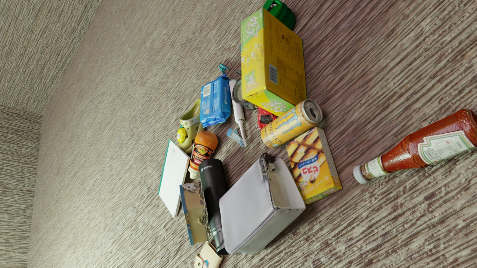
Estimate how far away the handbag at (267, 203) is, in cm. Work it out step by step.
Opposite edges: (223, 241), (291, 174)
Real size across the line of sight ≈ 20.7 cm
Size in the image = √((291 - 223)² + (241 - 174)²) = 95 px
Focal length ≈ 340 px
Depth = focal length × real size / size in the image = 340 × 20.7 / 95 = 74.1 cm
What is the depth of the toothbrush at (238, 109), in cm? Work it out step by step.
Opposite edges: (233, 78), (244, 146)
Real size across the line of sight ≈ 19.1 cm
Size in the image = √((244 - 233)² + (146 - 78)²) = 69 px
Depth = focal length × real size / size in the image = 340 × 19.1 / 69 = 94.1 cm
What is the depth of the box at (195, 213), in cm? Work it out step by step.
Opposite edges: (189, 183), (200, 242)
Real size across the line of sight ≈ 15.6 cm
Size in the image = √((200 - 189)² + (242 - 183)²) = 60 px
Depth = focal length × real size / size in the image = 340 × 15.6 / 60 = 88.4 cm
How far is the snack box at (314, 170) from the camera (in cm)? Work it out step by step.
Opposite edges: (302, 133), (323, 198)
Real size across the line of sight ≈ 14.1 cm
Size in the image = √((323 - 302)² + (198 - 133)²) = 68 px
Depth = focal length × real size / size in the image = 340 × 14.1 / 68 = 70.5 cm
